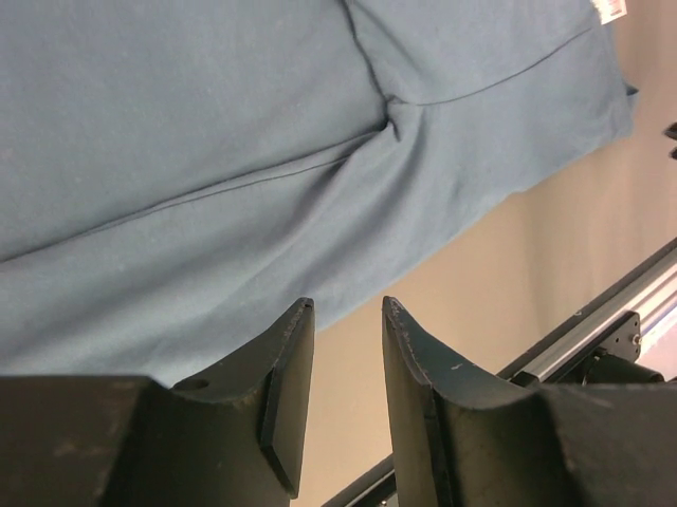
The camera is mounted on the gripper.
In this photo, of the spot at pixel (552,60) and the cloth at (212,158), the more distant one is the spot at pixel (552,60).
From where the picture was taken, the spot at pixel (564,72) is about 352 millimeters away.
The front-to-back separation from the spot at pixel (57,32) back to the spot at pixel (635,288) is 321 millimeters.
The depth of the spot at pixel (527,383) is 413 millimeters.
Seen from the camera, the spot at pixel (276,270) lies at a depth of 258 millimeters.
